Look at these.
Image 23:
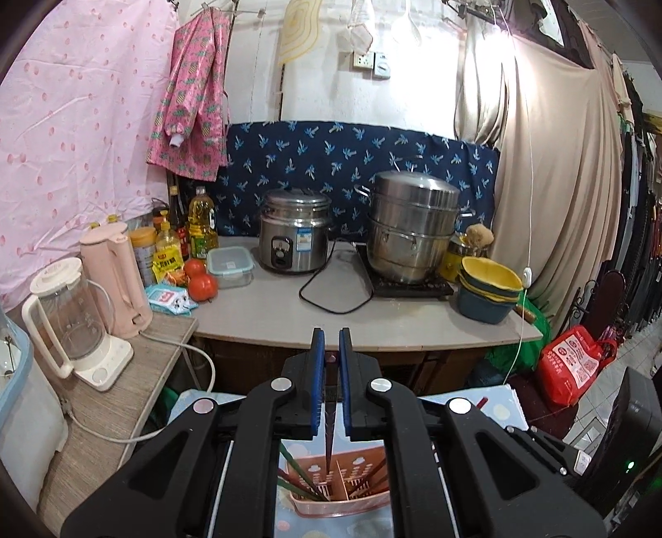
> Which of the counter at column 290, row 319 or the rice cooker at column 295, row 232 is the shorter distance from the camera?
counter
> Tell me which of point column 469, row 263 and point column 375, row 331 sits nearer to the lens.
point column 375, row 331
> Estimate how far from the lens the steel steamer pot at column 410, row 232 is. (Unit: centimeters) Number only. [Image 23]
69.2
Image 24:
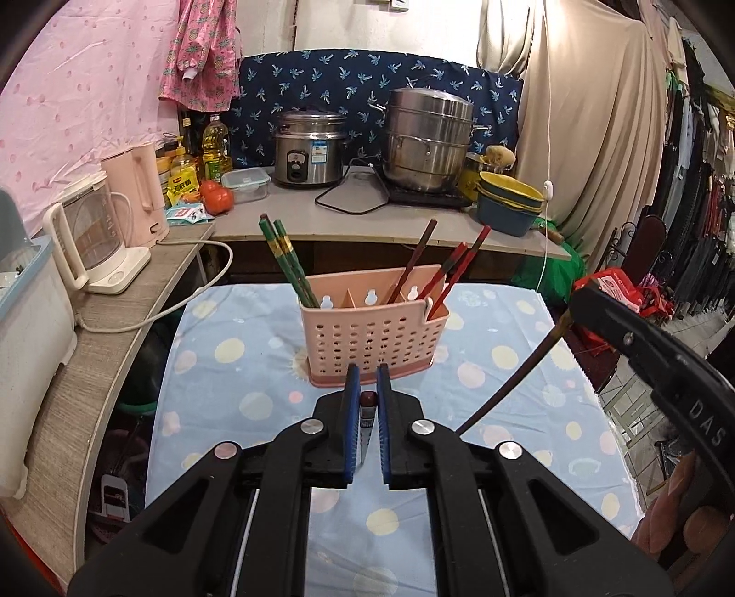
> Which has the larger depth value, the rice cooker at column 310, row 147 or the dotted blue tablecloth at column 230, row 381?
rice cooker
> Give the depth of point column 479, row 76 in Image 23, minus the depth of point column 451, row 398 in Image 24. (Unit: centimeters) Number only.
36.0
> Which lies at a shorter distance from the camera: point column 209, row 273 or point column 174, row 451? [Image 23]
point column 174, row 451
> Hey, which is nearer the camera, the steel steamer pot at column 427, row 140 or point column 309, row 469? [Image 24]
point column 309, row 469
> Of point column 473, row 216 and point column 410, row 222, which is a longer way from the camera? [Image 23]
point column 473, row 216
